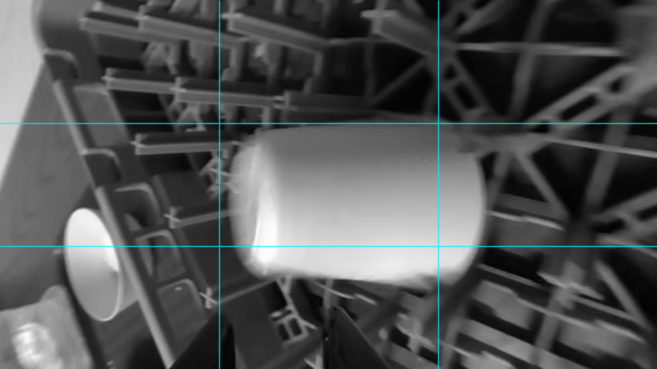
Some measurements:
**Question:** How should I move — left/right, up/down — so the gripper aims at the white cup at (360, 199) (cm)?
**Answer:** right: 3.3, up: 0.8

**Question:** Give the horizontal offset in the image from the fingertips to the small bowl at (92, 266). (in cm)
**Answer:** left: 21.1

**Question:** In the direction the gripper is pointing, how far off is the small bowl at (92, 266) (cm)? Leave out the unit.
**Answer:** 31.5

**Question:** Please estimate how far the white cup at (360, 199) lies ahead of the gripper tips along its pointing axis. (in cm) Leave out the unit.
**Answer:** 6.4

